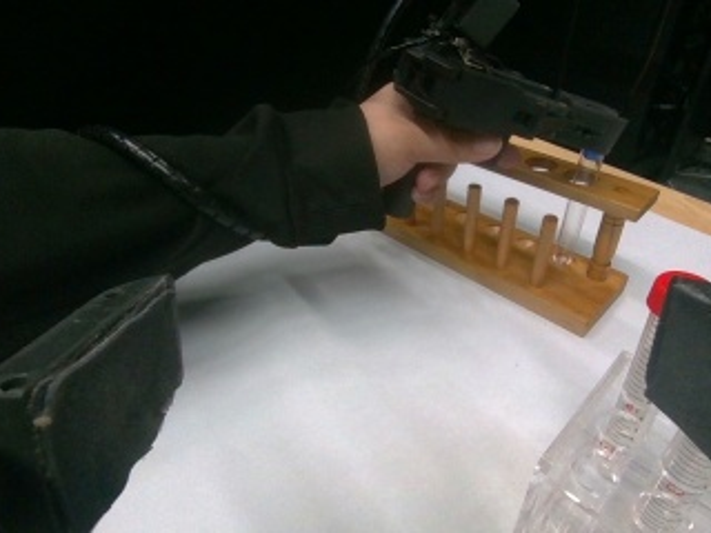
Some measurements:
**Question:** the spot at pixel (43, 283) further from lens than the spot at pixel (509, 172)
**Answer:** no

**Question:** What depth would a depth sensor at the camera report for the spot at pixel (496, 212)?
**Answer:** ~45.3 centimetres

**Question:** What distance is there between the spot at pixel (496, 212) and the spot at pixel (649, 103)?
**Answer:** ~131.1 centimetres

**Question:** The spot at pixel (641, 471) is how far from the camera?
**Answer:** ~17.7 centimetres

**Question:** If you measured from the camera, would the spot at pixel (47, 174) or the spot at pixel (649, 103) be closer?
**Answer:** the spot at pixel (47, 174)

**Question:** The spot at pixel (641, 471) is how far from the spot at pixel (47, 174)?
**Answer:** ~29.5 centimetres

